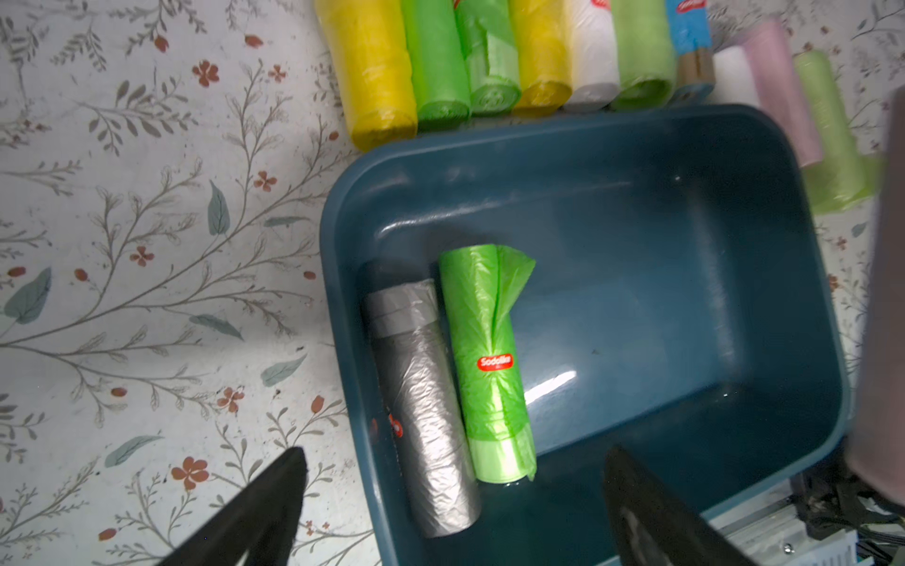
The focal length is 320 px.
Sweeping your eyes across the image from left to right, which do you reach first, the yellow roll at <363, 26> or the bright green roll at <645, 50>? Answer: the yellow roll
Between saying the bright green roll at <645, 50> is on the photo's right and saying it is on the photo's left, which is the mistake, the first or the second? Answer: the second
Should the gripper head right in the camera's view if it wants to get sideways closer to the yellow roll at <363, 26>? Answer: no
